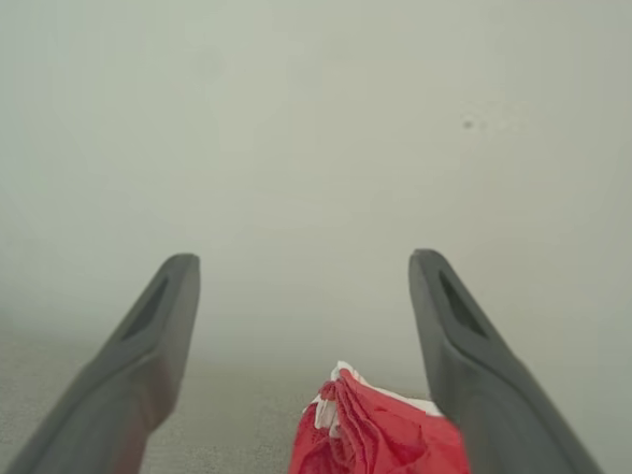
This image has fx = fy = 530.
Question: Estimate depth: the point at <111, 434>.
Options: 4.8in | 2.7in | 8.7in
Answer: 2.7in

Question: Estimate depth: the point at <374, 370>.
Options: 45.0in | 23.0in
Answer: 23.0in

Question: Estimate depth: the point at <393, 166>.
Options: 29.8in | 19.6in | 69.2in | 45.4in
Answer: 19.6in

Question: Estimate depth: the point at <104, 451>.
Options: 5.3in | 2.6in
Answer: 2.6in

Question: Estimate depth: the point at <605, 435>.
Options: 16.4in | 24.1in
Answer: 24.1in

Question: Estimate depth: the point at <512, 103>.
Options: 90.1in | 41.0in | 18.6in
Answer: 18.6in

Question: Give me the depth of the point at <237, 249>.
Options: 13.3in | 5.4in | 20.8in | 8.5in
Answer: 20.8in

